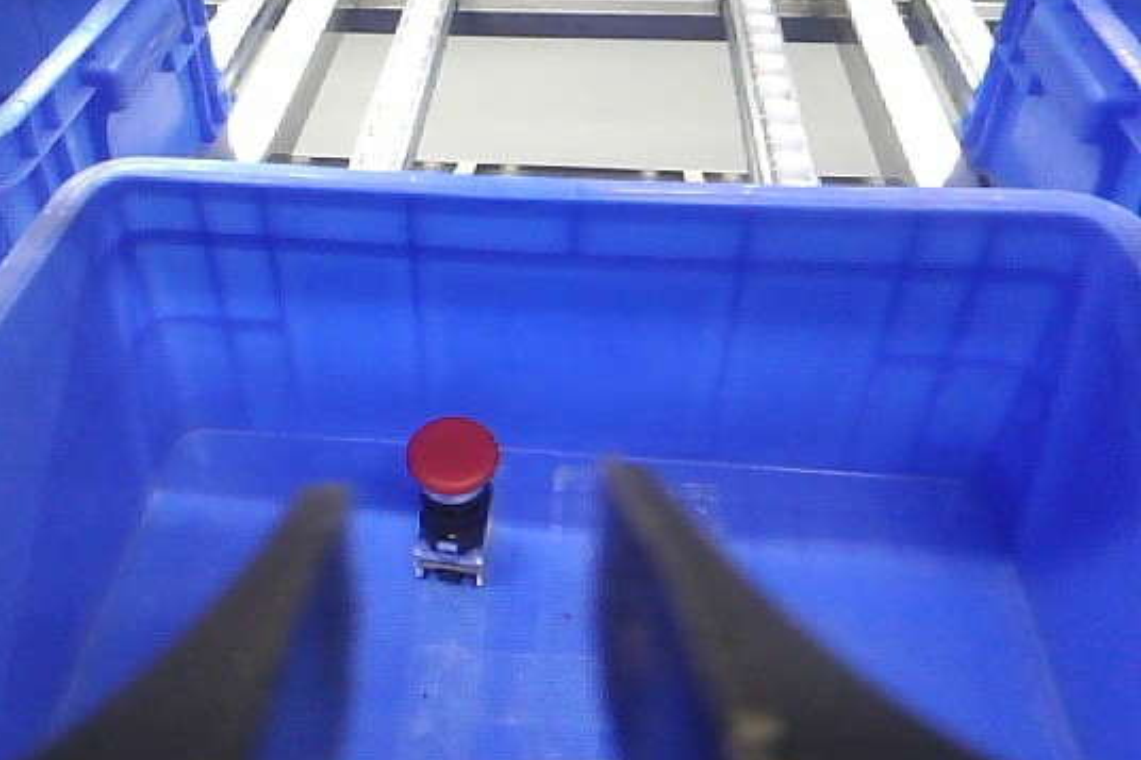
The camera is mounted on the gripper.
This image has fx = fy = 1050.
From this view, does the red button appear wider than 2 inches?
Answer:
Nope.
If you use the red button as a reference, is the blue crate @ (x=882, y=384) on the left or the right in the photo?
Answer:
Right.
